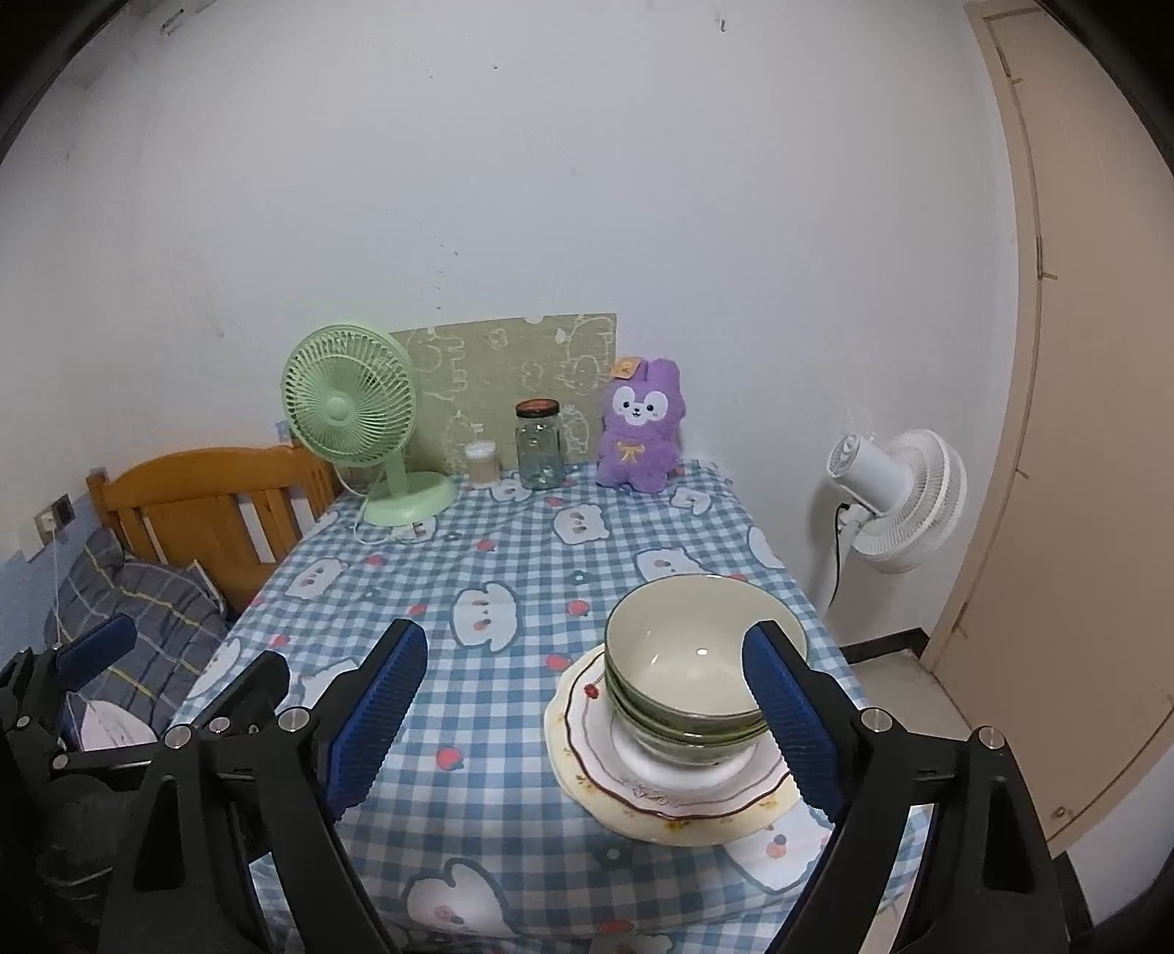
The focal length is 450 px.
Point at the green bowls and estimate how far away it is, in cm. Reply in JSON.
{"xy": [701, 661], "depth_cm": 28.7}
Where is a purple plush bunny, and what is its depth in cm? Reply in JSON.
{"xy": [643, 426], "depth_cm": 70.5}
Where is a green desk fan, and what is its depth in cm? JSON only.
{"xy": [349, 412], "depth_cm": 54.2}
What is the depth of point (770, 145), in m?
0.571
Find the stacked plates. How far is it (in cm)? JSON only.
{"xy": [661, 793], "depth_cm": 24.4}
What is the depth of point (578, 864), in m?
0.236
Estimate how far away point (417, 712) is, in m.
0.359
